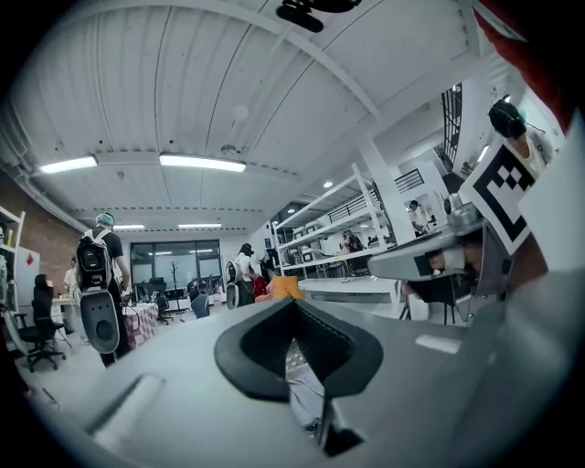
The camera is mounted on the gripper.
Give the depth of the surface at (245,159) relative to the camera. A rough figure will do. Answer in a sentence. That's 7 ft.
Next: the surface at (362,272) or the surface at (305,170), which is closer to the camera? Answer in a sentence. It looks like the surface at (362,272) is nearer.
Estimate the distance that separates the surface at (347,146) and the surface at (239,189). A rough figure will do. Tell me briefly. About 8 ft apart.
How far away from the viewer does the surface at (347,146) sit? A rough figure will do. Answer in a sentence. It's roughly 7 ft from the lens.
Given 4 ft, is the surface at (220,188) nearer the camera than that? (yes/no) No
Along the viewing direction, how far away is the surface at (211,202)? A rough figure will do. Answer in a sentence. The camera is 11 ft from the surface at (211,202).
